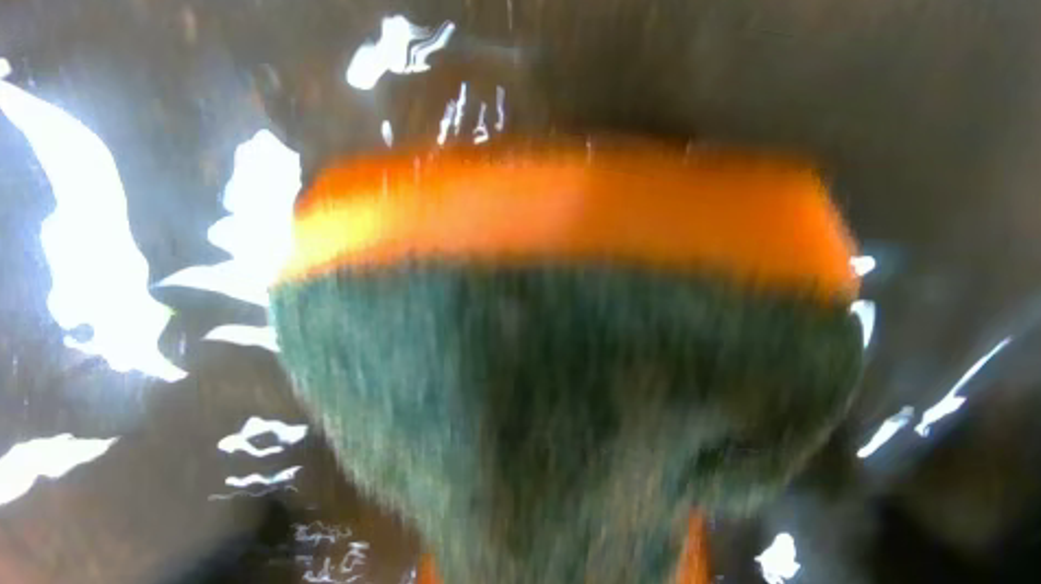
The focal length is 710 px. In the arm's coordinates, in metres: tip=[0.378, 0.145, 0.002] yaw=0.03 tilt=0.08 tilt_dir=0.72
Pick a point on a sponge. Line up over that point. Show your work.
Sponge: at (571, 333)
Going straight down, the gripper lands at: (575, 493)
Error right in the image ≈ -0.002 m
Error up in the image ≈ 0.040 m
Image right, in the arm's axes = (cos(yaw), sin(yaw)) = (cos(0.03), sin(0.03)) = (1.000, 0.030)
Image up, in the arm's axes = (-sin(yaw), cos(yaw)) = (-0.030, 1.000)
Move = error right × image right + error up × image up = -0.002 × (1.000, 0.030) + 0.040 × (-0.030, 1.000) = (-0.003, 0.040) m
Goal = tip + move = (0.378, 0.145) + (-0.003, 0.040) = (0.375, 0.185) m
Length of the move = √((-0.003)² + 0.040²) = 0.040 m
Lined up before moving (within 0.02 m)? 0.040 ≥ 0.02, so no
